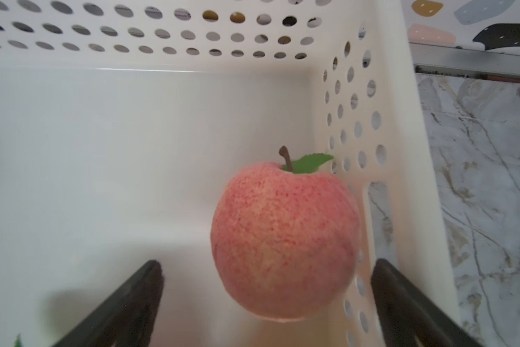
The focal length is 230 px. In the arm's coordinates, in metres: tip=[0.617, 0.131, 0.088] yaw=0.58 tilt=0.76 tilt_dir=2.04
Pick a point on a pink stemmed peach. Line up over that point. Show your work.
Pink stemmed peach: at (284, 239)
Where the gripper would land: (268, 272)
Error right in the picture ≈ 0.005 m
Error up in the picture ≈ 0.013 m
Picture right, in the arm's axes = (cos(yaw), sin(yaw)) = (cos(0.58), sin(0.58)) = (0.836, 0.548)
Picture up, in the arm's axes = (-sin(yaw), cos(yaw)) = (-0.548, 0.836)
Move = error right · picture right + error up · picture up = 0.005 · (0.836, 0.548) + 0.013 · (-0.548, 0.836) = (-0.003, 0.014) m
New position = tip + move = (0.617, 0.131) + (-0.003, 0.014) = (0.614, 0.145) m
Length of the move = √((-0.003)² + 0.014²) = 0.014 m
Lined up already (within 0.02 m)? 0.014 < 0.02, so yes
